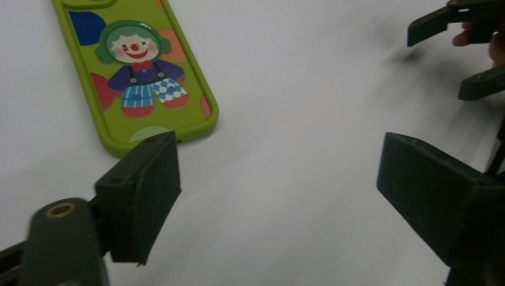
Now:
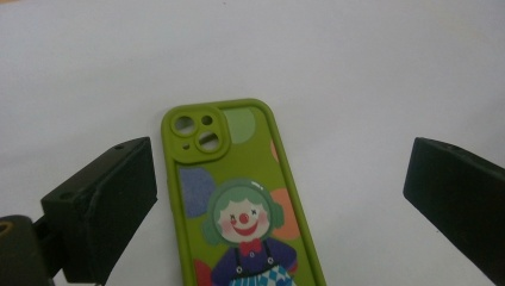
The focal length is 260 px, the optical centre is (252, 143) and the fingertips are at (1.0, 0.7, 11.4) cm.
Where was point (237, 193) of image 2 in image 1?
[127, 30]
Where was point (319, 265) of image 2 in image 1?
[204, 78]
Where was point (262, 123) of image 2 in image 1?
out of view
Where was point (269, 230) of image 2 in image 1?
[159, 55]
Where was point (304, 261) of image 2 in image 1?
[191, 75]
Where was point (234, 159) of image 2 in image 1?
[122, 6]
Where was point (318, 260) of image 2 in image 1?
[203, 75]
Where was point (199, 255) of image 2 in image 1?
[95, 70]
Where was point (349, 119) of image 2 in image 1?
out of view
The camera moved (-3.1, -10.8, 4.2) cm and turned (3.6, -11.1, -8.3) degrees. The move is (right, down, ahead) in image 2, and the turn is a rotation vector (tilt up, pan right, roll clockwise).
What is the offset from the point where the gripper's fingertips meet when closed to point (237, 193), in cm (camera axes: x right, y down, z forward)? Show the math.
Same point in image 1: (127, 30)
Lens distortion: small
With the camera's turn undone = (127, 30) rotated by (-3.6, 11.1, 8.3) degrees = (201, 43)
Disparity in y = 43 - 193 = -150 px
Pixels from centre = 43 - 143 = -100 px
Depth = (focal length · move down - pixels from centre · move ahead) / disparity = (260 · (-10.8) - (-100) · 4.2) / (-150) = (-2808 - (-420)) / (-150) = -2388 / (-150) = 15.9 cm
Right of the camera = (x - centre x) · depth / focal length = (237 - 252) · 15.9 / 260 = -0.9 cm
Down from the camera = (y - centre y) · depth / focal length = (193 - 143) · 15.9 / 260 = 3.1 cm
From the fingertips = (right, down, depth) - fingertips = (-0.9, 3.1, 15.9) - (1.0, 0.7, 11.4) = (-1.9, 2.4, 4.5) cm
Between the fingers? no
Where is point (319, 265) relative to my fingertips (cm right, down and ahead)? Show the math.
Same point in image 1: (204, 78)
Lens distortion: small
With the camera's turn undone = (204, 78) rotated by (-3.6, 11.1, 8.3) degrees = (263, 93)
Disparity in y = 93 - 265 = -172 px
Pixels from centre = 93 - 143 = -50 px
Depth = (focal length · move down - pixels from centre · move ahead) / disparity = (260 · (-10.8) - (-50) · 4.2) / (-172) = (-2808 - (-210)) / (-172) = -2598 / (-172) = 15.1 cm
Right of the camera = (x - centre x) · depth / focal length = (319 - 252) · 15.1 / 260 = 3.9 cm
Down from the camera = (y - centre y) · depth / focal length = (265 - 143) · 15.1 / 260 = 7.1 cm
From the fingertips = (right, down, depth) - fingertips = (3.9, 7.1, 15.1) - (1.0, 0.7, 11.4) = (2.9, 6.4, 3.7) cm
Between the fingers? no
